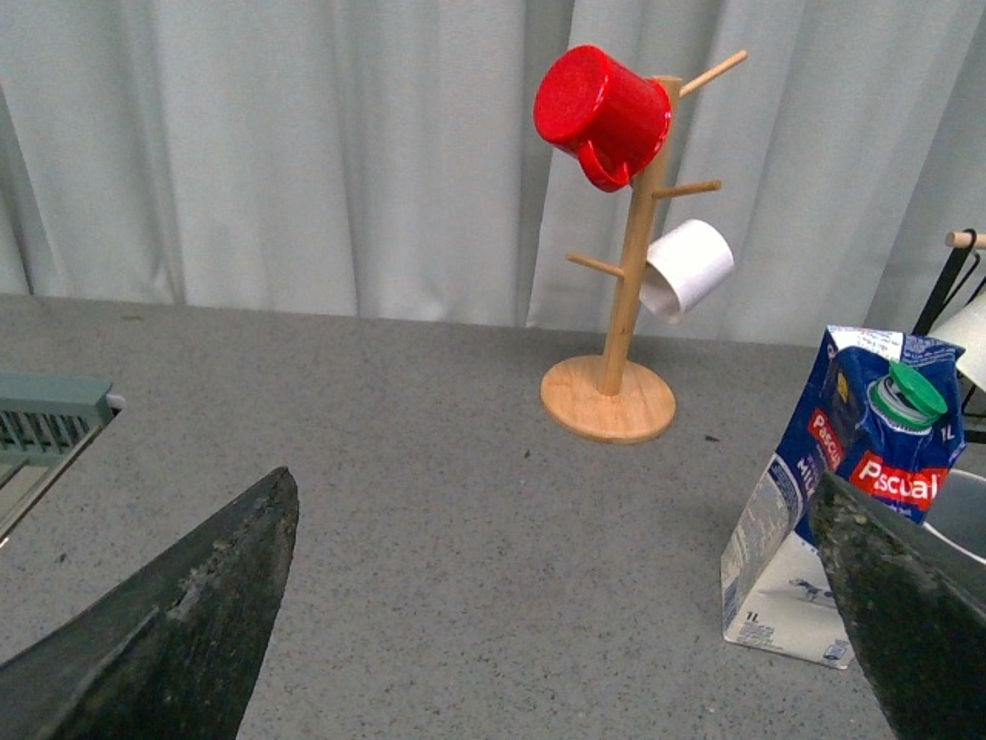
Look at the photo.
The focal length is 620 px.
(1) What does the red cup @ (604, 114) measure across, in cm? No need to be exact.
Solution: ~9 centimeters
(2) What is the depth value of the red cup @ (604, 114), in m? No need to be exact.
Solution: ~0.39 meters
